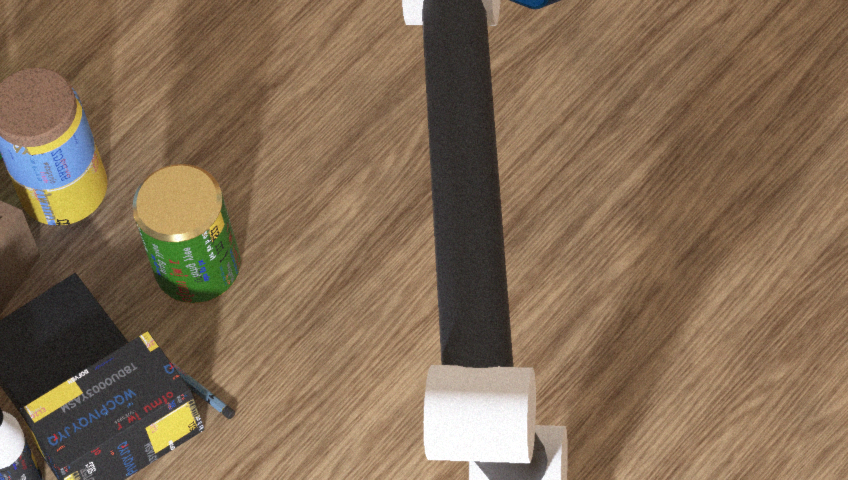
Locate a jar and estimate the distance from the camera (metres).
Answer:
(49, 147), 2.561 metres

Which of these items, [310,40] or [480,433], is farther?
[310,40]

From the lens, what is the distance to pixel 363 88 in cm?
270.7

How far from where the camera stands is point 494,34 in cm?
272.2

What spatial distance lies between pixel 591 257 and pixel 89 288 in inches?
16.70

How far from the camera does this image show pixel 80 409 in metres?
2.490

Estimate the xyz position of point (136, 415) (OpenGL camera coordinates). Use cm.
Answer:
(-22.9, -14.0, -248.2)

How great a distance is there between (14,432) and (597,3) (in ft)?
2.155

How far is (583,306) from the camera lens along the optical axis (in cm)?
257.5

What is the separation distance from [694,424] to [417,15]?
1.410 feet

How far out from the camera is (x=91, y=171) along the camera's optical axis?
2626 millimetres

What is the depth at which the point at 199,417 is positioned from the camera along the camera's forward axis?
2530 mm

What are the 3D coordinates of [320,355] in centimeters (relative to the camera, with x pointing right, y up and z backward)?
(-8.6, -9.5, -257.6)

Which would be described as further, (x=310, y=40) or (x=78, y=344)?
(x=310, y=40)

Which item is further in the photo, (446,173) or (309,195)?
(309,195)

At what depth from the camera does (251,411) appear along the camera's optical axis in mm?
2555

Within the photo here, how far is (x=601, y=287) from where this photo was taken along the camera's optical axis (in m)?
2.583

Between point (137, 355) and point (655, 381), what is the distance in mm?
420

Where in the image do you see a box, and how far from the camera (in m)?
[114, 415], 2.484 m
